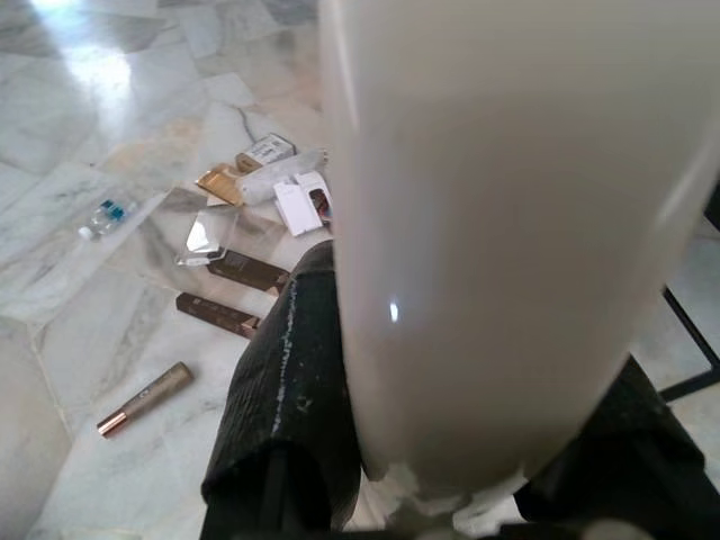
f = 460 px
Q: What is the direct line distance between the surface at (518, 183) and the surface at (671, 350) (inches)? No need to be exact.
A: 39 inches
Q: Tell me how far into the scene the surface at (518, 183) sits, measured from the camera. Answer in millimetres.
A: 60 millimetres
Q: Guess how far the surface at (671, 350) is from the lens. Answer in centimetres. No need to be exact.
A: 86 centimetres
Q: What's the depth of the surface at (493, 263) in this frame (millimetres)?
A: 65 millimetres
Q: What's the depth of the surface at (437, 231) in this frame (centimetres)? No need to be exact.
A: 6 centimetres
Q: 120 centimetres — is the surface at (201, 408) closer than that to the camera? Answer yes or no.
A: yes
